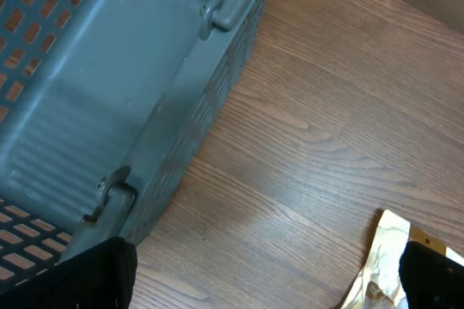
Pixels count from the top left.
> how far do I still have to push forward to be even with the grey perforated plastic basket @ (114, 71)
Around 34.2 cm
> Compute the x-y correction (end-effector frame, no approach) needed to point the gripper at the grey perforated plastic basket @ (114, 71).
21.9 cm to the left, 0.5 cm up
